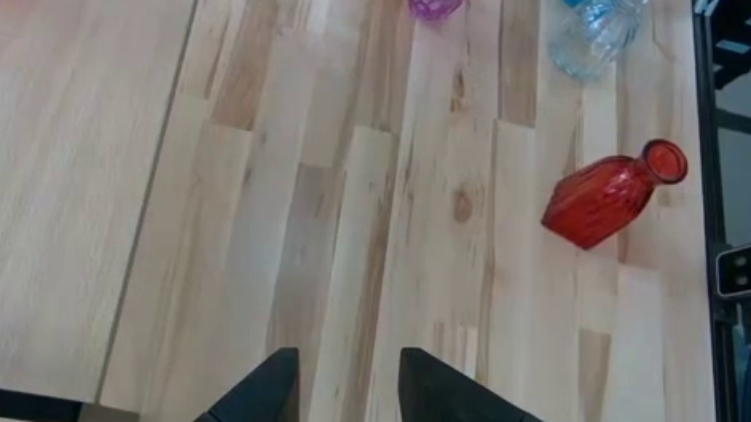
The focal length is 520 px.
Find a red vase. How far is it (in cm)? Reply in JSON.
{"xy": [601, 196], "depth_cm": 42.5}
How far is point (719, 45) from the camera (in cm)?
73.5
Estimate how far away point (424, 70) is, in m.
0.50
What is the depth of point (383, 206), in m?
0.46
